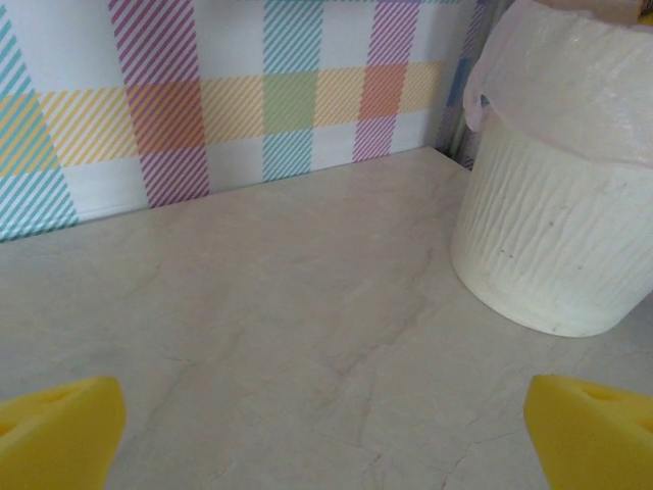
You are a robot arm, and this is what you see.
**Answer this for the image: the pale marbled tabletop @ (306, 296) closer to the camera than the bin @ (550, 234)?
A) No
B) Yes**
A

**which is nearer, pixel (40, 148) or pixel (557, 75)
A) pixel (557, 75)
B) pixel (40, 148)**
A

**Quick one: depth of pixel (168, 154)?
A) 160.8 centimeters
B) 92.4 centimeters
C) 53.1 centimeters
D) 30.5 centimeters**
C

**Report the point-to-point distance between the bin @ (550, 234) and the pale marbled tabletop @ (306, 296).
A) 15.8 centimeters
B) 25.6 centimeters**
B

**what is distance of pixel (196, 464) to the camera
A) 20.5 centimeters
B) 46.2 centimeters
C) 30.8 centimeters
D) 13.6 centimeters**
C

**Could you estimate how far pixel (475, 134) is from the camera?
A) 254.1 centimeters
B) 78.1 centimeters
C) 140.8 centimeters**
B

**Determine whether pixel (399, 192) is positioned at a distance of less than 100 centimeters from the camera.
A) Yes
B) No**
A

